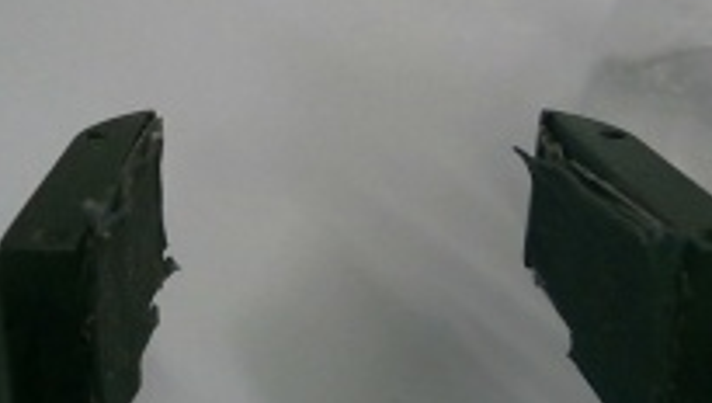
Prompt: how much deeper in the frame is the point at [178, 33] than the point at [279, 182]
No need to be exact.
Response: About 2 cm.

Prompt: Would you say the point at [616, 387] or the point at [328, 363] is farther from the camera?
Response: The point at [328, 363].

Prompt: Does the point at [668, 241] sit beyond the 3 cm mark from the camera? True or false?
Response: True.

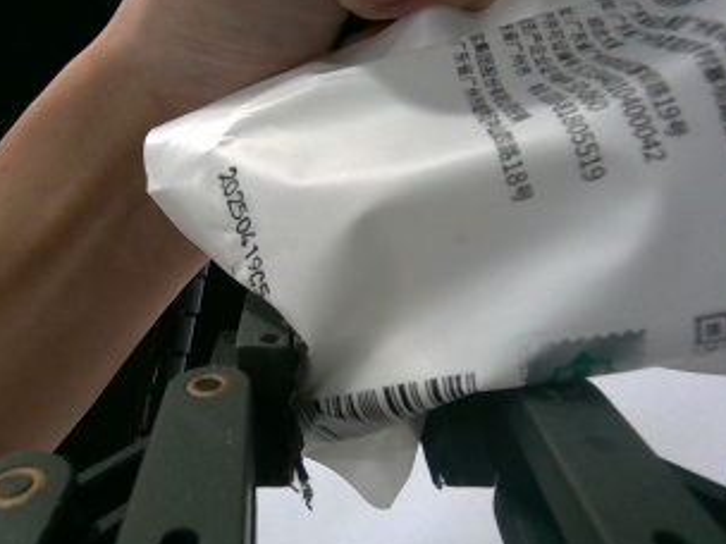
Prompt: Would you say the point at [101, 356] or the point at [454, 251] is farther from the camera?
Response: The point at [101, 356].

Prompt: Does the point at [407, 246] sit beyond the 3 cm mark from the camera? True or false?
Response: True.

